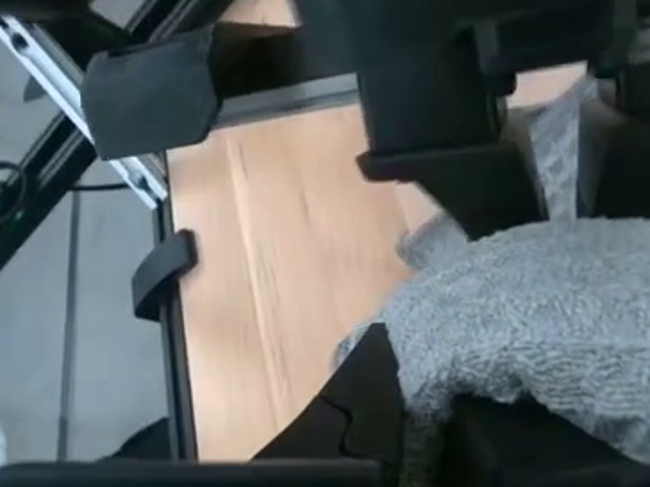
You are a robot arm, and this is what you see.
**camera to the surface at (277, 132) distance pls
Options: 32.0 cm | 46.3 cm**
32.0 cm

**Camera-to-surface at (68, 355) range?
Options: 108.3 cm | 228.9 cm | 483.8 cm**
228.9 cm

**How far away does the surface at (275, 446) sit from the point where this was shot?
Options: 0.6 cm | 6.2 cm | 2.9 cm | 1.3 cm**
6.2 cm

**Which has the larger depth value, the surface at (513, 325) or the surface at (8, 88)?
Options: the surface at (8, 88) | the surface at (513, 325)**
the surface at (8, 88)

**Which one is less deep in the scene, the surface at (336, 163) or the surface at (11, 427)?
Options: the surface at (11, 427) | the surface at (336, 163)**
the surface at (336, 163)

